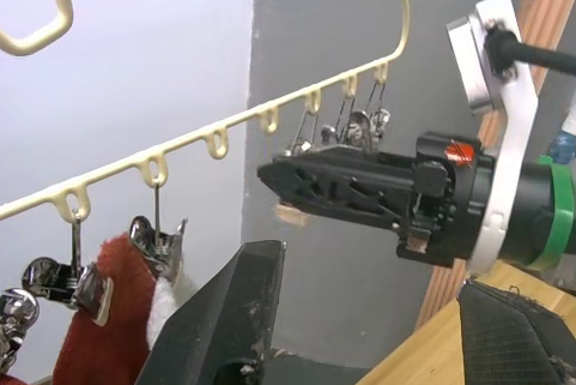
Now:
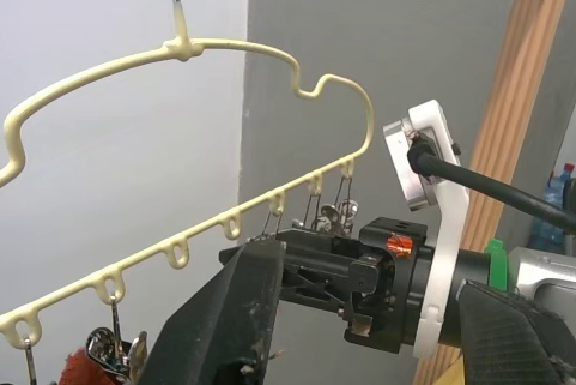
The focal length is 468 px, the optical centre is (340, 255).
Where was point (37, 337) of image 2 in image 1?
[87, 212]
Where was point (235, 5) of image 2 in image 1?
out of view
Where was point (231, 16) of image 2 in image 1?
out of view
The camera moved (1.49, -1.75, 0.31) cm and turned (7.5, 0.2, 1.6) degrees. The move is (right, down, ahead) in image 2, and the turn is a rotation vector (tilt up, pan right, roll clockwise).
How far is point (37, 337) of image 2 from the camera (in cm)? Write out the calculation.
Same point in image 1: (87, 212)
Lens distortion: too large to triangulate
Estimated depth ≈ 15.2 cm
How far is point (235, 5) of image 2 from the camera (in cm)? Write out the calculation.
Same point in image 1: out of view, so can't triangulate
Estimated depth ≈ 92.8 cm
